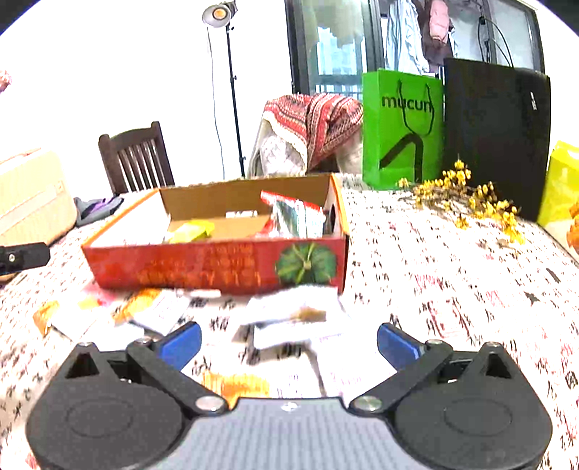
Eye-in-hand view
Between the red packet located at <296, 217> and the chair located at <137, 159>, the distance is 100.7 cm.
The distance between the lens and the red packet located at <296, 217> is 31.9 cm.
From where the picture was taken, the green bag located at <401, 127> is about 47.8 cm away.
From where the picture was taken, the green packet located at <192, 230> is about 38.8 cm away.
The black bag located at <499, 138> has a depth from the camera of 37.9 cm.
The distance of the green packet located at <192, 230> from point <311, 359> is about 27.4 cm.
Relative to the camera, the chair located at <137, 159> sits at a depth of 96.8 cm.
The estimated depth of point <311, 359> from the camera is 21.1 cm.
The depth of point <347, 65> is 163.2 cm.
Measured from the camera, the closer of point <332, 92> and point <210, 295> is point <210, 295>.
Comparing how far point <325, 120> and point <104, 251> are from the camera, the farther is point <325, 120>.
